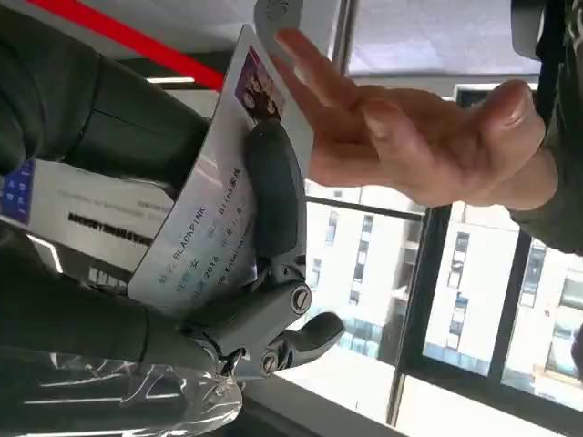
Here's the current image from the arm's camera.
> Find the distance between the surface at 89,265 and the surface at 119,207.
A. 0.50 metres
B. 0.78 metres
B
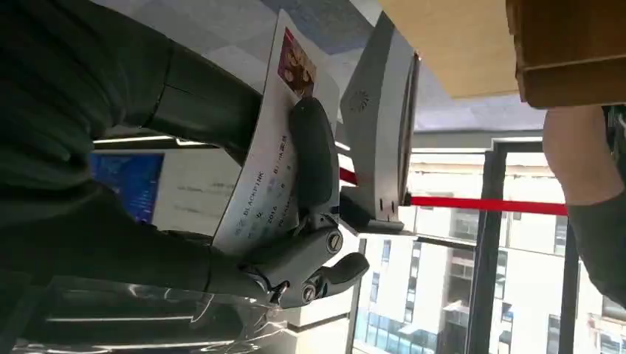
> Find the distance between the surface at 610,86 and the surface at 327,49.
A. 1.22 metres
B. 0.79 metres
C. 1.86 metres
C
